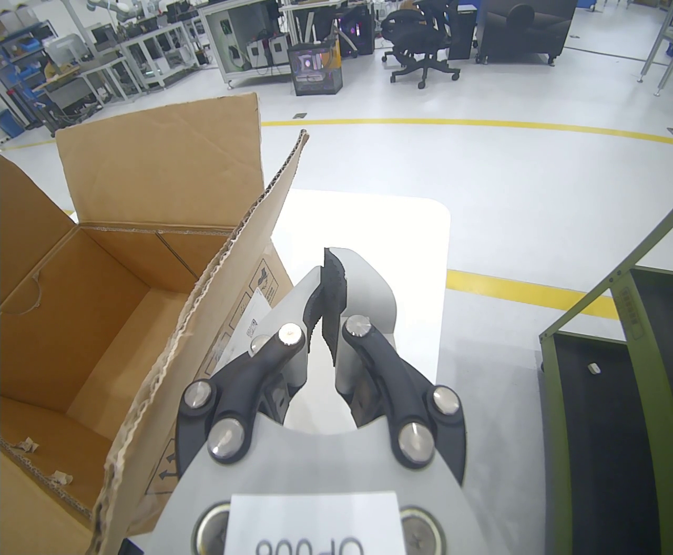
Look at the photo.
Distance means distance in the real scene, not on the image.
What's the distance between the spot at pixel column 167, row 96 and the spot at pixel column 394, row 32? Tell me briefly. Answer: Roughly 313 cm.
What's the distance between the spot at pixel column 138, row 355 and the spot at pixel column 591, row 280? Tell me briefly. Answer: Roughly 149 cm.
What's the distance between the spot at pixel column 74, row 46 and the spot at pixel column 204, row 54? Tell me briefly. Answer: Roughly 189 cm.
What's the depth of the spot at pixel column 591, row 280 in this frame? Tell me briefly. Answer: About 94 cm.
